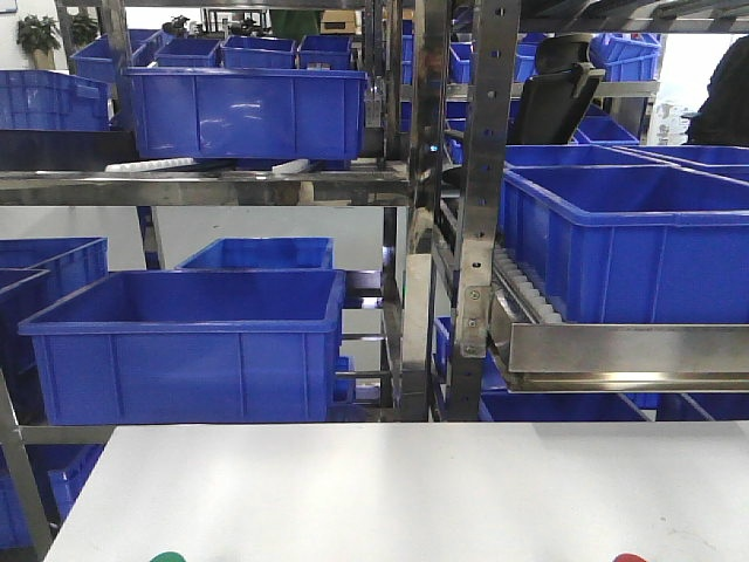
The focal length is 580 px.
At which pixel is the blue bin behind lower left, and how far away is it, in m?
(254, 252), 1.615 m
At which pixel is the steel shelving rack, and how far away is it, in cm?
(526, 355), 77.0 cm
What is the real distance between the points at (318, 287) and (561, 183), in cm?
53.5
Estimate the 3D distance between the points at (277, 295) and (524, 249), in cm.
50.7
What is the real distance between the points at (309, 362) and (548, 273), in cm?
39.2
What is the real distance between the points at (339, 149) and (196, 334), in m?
0.494
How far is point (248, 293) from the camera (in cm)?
120.0
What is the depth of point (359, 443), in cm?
81.0
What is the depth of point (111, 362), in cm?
90.1
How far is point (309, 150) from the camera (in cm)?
116.8
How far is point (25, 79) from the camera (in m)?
1.146
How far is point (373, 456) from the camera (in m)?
0.789
